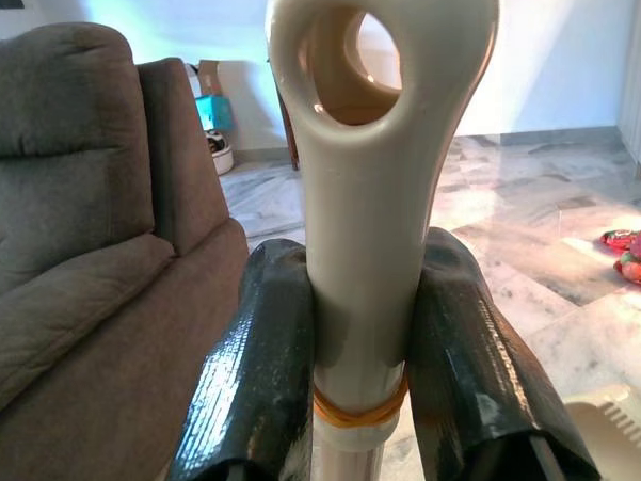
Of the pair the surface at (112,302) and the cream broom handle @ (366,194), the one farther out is the surface at (112,302).
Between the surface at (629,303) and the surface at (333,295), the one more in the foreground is the surface at (333,295).
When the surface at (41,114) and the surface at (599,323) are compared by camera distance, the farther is the surface at (599,323).
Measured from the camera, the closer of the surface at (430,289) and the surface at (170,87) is the surface at (430,289).
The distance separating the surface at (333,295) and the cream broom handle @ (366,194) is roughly 0.02 m.
